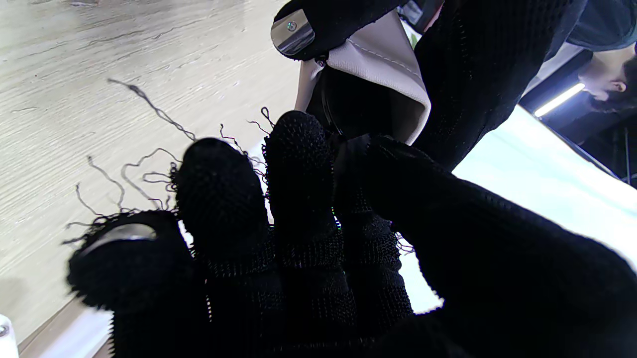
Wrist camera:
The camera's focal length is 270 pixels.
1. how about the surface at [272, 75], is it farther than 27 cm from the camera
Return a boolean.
true
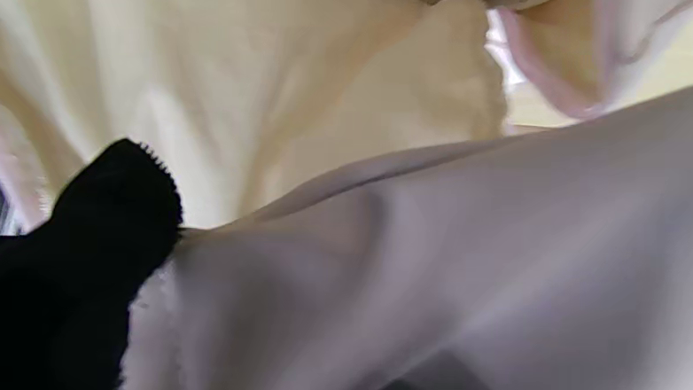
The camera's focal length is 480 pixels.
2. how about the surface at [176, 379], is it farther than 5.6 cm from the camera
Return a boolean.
true
